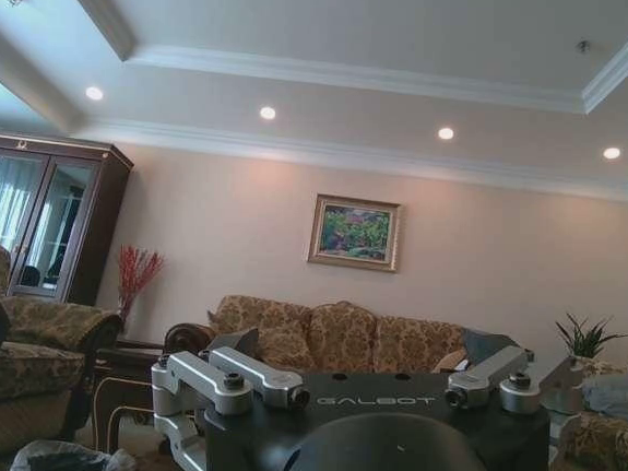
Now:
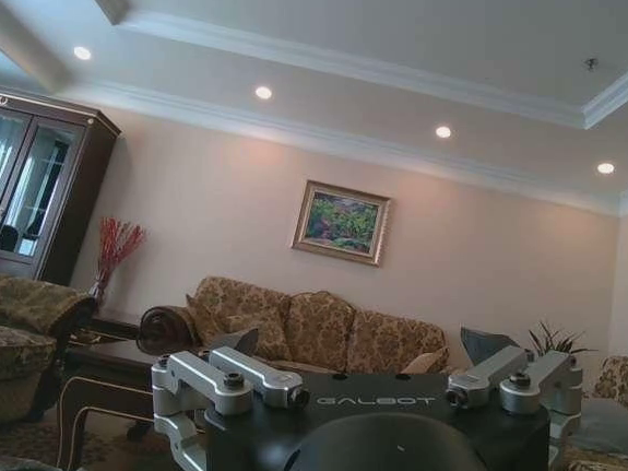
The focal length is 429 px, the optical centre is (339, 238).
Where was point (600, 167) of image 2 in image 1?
[606, 153]
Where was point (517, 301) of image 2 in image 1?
[539, 294]
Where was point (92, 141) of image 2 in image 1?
[107, 174]
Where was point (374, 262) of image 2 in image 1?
[390, 269]
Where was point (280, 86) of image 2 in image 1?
[283, 105]
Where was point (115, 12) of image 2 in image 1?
[123, 48]
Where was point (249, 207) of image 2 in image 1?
[262, 225]
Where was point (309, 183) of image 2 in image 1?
[319, 197]
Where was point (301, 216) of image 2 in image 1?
[315, 230]
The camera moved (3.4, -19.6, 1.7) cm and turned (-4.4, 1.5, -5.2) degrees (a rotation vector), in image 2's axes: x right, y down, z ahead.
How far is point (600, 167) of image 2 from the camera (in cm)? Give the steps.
Same point in image 1: (606, 153)
Lens distortion: small
Corrected for the turn = (606, 153) rotated by (4.4, -1.5, 5.2) degrees = (603, 144)
Disparity in y = 144 − 167 = -23 px
Pixels from centre = 144 − 238 = -94 px
Depth = (focal length × move down − pixels from centre × move ahead) ÷ disparity = (429 × (-19.6) − (-94) × 1.7) ÷ (-23) = (-8408.4 − (-159.8)) ÷ (-23) = -8248.6 ÷ (-23) = 358.6 cm
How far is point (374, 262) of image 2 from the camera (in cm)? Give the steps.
Same point in image 1: (390, 269)
Lens distortion: small
Corrected for the turn = (390, 269) rotated by (4.4, -1.5, 5.2) degrees = (377, 240)
Disparity in y = 240 − 262 = -22 px
Pixels from centre = 240 − 238 = 2 px
Depth = (focal length × move down − pixels from centre × move ahead) ÷ disparity = (429 × (-19.6) − 2 × 1.7) ÷ (-22) = (-8408.4 − 3.4) ÷ (-22) = -8411.8 ÷ (-22) = 382.4 cm
